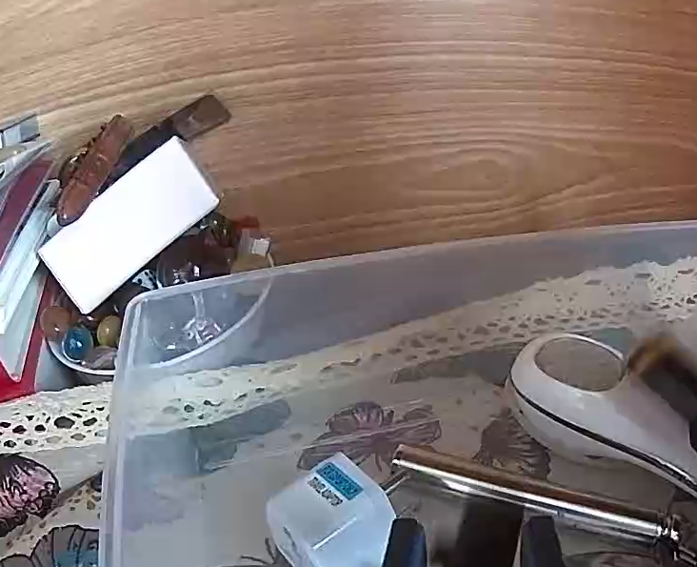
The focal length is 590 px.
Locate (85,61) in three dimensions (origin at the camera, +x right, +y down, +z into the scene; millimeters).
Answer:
(-130, -109, 247)

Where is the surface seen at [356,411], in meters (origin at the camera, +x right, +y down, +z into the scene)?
(0.003, 0.053, 0.239)

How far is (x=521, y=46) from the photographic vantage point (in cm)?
28.7

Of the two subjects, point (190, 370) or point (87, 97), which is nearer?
point (190, 370)

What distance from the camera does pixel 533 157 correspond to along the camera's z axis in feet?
1.064

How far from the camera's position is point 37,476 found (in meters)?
0.196

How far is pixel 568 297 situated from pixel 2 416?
254 millimetres

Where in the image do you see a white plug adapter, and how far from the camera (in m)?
(330,520), 0.149 m

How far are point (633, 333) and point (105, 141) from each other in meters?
0.261

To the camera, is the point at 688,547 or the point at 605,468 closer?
the point at 688,547

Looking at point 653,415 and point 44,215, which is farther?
point 44,215

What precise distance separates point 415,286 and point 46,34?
0.702ft

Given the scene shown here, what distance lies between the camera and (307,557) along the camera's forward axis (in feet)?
0.483

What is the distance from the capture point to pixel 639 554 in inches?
6.48

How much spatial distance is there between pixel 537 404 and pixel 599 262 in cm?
7.7

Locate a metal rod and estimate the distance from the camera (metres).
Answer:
(534, 494), 0.180 metres

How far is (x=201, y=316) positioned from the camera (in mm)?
215

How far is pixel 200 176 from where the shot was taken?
22.1cm

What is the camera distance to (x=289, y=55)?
27.0cm
